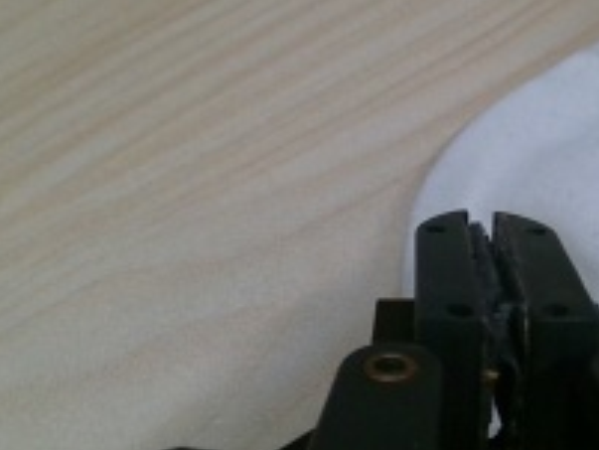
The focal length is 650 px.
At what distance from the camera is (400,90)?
0.159m

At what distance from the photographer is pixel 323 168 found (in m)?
0.151

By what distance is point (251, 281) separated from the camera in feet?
0.459

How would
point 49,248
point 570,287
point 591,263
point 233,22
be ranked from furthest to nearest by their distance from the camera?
point 233,22, point 49,248, point 591,263, point 570,287

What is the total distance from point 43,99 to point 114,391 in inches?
2.91

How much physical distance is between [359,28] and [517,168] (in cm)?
6.0

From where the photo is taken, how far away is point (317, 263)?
140 millimetres

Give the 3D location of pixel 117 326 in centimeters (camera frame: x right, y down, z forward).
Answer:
(-3.5, 2.0, 13.8)

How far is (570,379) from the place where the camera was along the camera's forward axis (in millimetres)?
69

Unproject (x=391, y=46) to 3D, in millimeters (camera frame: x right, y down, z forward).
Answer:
(24, -46, 166)

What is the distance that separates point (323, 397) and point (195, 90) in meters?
0.081

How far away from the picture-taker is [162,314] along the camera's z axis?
0.455 ft

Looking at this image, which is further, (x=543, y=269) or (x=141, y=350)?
(x=141, y=350)

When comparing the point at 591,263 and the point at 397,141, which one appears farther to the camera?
the point at 397,141

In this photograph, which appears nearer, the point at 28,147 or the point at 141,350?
the point at 141,350

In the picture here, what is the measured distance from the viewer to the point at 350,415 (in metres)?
0.060

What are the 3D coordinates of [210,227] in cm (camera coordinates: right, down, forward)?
(-1.8, 0.1, 14.7)

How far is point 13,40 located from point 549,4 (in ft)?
0.453

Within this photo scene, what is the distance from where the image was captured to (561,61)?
0.526 feet

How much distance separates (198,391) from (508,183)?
0.251 ft

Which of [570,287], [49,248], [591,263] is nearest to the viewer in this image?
[570,287]

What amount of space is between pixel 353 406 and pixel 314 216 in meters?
0.086

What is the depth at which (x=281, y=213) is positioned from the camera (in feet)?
0.482
